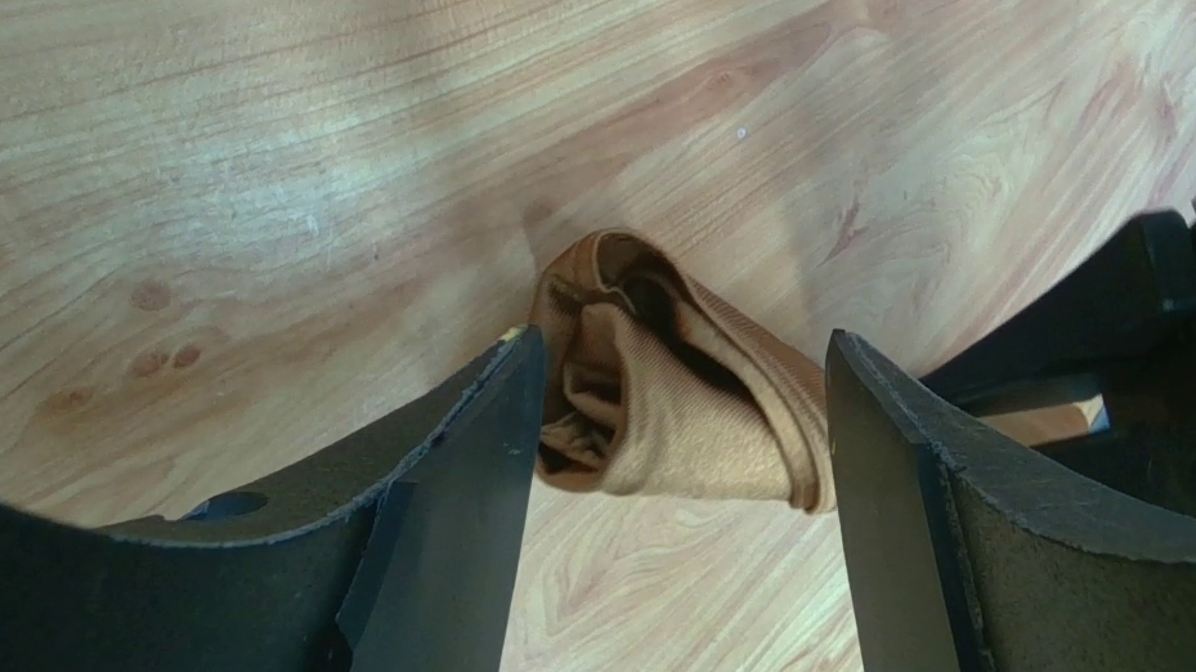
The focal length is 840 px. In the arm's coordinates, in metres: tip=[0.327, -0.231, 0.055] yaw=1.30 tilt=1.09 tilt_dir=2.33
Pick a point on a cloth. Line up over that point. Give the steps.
Cloth: pixel (685, 398)
Spot straight below the gripper: (530, 330)
Offset right in the image ≈ 0.018 m
Offset up in the image ≈ -0.013 m
Image right, in the arm's axes = (cos(yaw), sin(yaw)) = (cos(1.30), sin(1.30)) = (0.267, 0.964)
Image up, in the arm's axes = (-sin(yaw), cos(yaw)) = (-0.964, 0.267)
Move = offset right × image right + offset up × image up = 0.018 × (0.267, 0.964) + (-0.013) × (-0.964, 0.267) = (0.017, 0.014) m
New position = tip + move = (0.327, -0.231) + (0.017, 0.014) = (0.344, -0.217) m
Distance to move = √(0.017² + 0.014²) = 0.022 m
Lined up before moving (within 0.02 m)? 0.022 ≥ 0.02, so no
